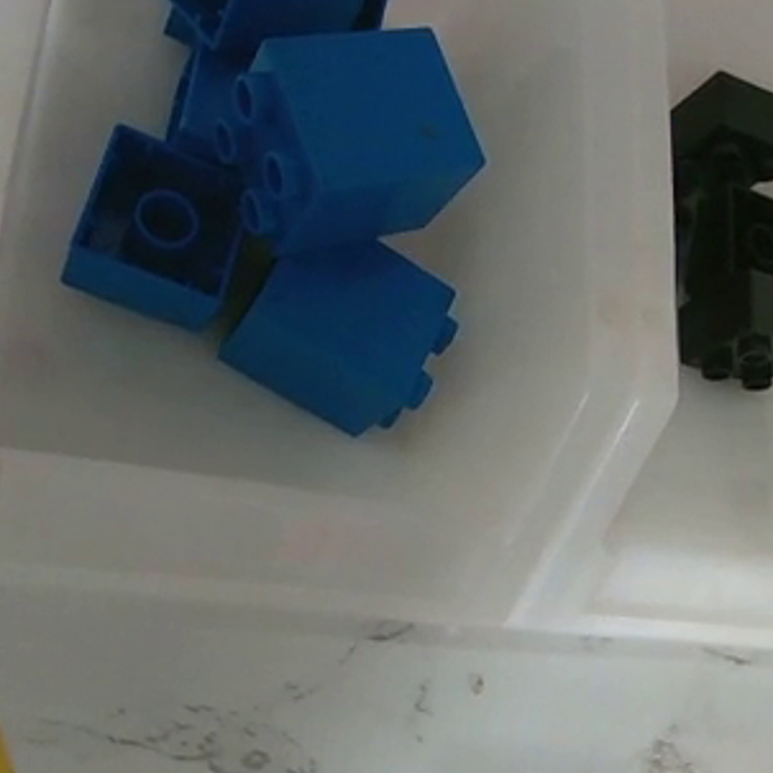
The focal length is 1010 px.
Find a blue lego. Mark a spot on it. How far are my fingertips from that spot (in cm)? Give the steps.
Where the fingertips would meet: at (513, 766), depth: about 9.5 cm
Blue lego: at (344, 323), depth: about 21.8 cm
Ahead = object depth - fingertip depth = 21.8 - 9.5 = 12.3 cm
Right of the fingertips: about -3.5 cm
Down from the fingertips: about -5.8 cm
Distance = sqrt(ahead^2 + right^2 + down^2) = sqrt(12.3^2 + (-3.5)^2 + (-5.8)^2) = 14.0 cm
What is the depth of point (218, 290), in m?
0.214
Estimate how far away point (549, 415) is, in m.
0.202
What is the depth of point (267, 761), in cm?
22.0
